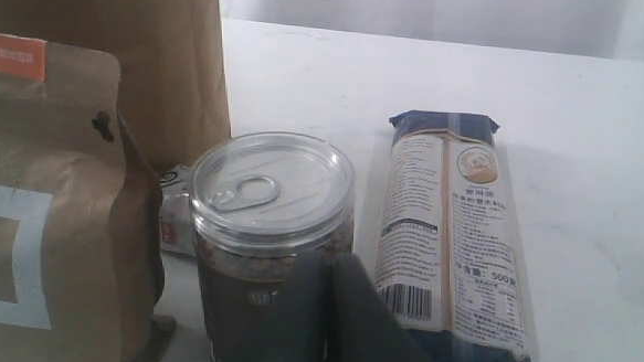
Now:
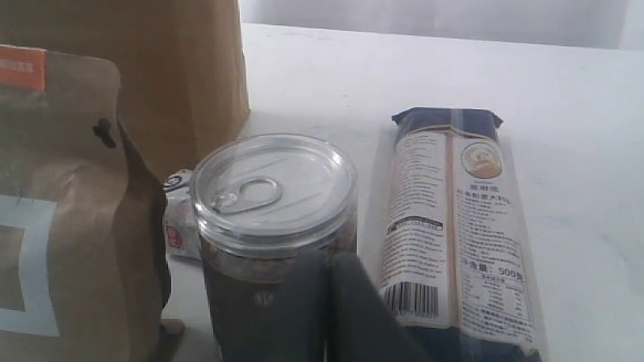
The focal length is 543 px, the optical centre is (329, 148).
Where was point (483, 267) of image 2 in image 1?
[476, 272]
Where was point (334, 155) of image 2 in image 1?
[332, 155]
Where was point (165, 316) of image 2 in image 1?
[157, 312]
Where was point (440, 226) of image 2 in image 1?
[434, 230]
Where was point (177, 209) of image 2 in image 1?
[172, 204]
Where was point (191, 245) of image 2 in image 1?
[185, 241]
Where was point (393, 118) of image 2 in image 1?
[391, 120]
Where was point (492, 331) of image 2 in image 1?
[484, 336]
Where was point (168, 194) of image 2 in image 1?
[164, 190]
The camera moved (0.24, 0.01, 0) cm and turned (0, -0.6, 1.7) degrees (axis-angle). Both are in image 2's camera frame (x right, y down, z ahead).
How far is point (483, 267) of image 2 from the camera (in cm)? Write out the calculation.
Same point in image 1: (476, 272)
Lens distortion: small
Corrected for the turn = (476, 272) rotated by (0, 0.6, -1.7) degrees = (486, 268)
Shift in x = 486 - 483 = 3 px, too small to triangulate
Depth ≈ 33.5 cm
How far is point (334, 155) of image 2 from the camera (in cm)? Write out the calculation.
Same point in image 1: (332, 155)
Lens distortion: small
Corrected for the turn = (332, 155) rotated by (0, 0.6, -1.7) degrees = (338, 155)
Shift in x = 338 - 334 = 4 px, too small to triangulate
Depth ≈ 28.1 cm
